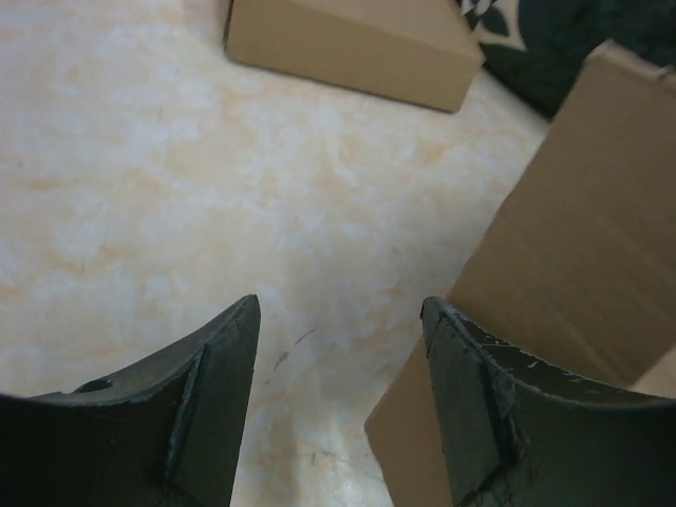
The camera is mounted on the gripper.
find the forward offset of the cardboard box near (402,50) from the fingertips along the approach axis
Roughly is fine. 326 mm.
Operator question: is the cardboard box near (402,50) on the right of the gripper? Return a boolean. True
